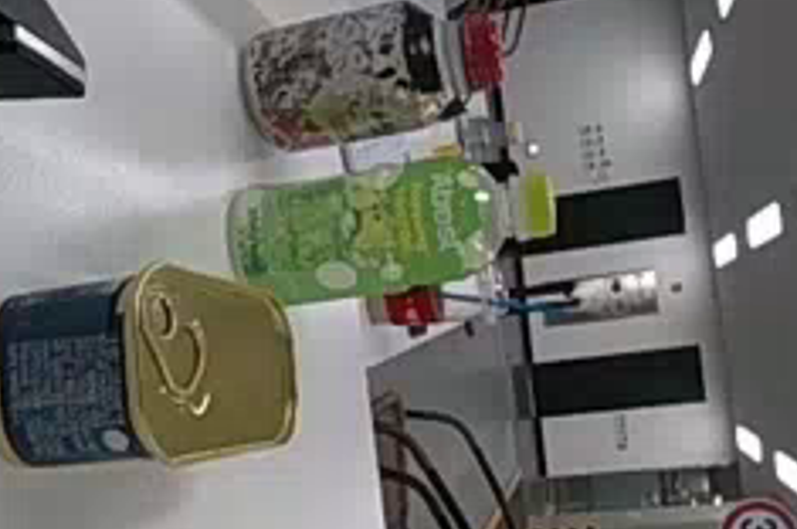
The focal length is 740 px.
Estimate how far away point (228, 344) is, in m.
0.237
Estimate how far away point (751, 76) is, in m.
6.087
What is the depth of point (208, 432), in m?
0.218
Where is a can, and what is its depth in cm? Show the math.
Location: (137, 364)
Opposite edges: (136, 276), (141, 459)
Span in the image = sqrt((141 - 136)^2 + (459 - 276)^2) = 183 px
Actual span ≈ 4.7 cm
Distance = focal length * actual span / span in the image = 740 * 4.7 / 183 = 19.0 cm
